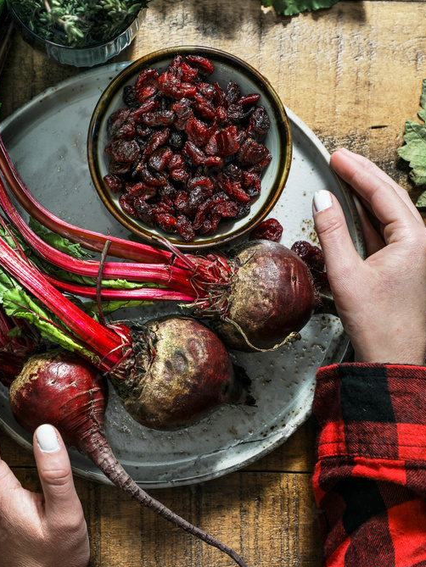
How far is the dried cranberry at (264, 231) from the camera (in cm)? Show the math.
Edges: (251, 232), (282, 232)
Actual size ≈ 2.0 cm
Apparent size = 282 - 251 = 31 px
Focal length ≈ 1280 px
Distance = focal length × actual size / apparent size = 1280 × 2.0 / 31 = 82.6 cm
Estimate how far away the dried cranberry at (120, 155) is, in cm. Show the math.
Edges: (113, 140), (134, 161)
Actual size ≈ 1.9 cm
Apparent size = √((134 - 113)² + (161 - 140)²) = 30 px
Distance = focal length × actual size / apparent size = 1280 × 1.9 / 30 = 81.1 cm
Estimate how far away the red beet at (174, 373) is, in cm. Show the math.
Edges: (123, 406), (242, 368)
Actual size ≈ 7.6 cm
Apparent size = √((242 - 123)² + (406 - 368)²) = 125 px
Distance = focal length × actual size / apparent size = 1280 × 7.6 / 125 = 77.8 cm
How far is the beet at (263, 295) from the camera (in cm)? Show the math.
Edges: (263, 239), (263, 348)
Actual size ≈ 6.6 cm
Apparent size = 348 - 239 = 109 px
Distance = focal length × actual size / apparent size = 1280 × 6.6 / 109 = 77.5 cm
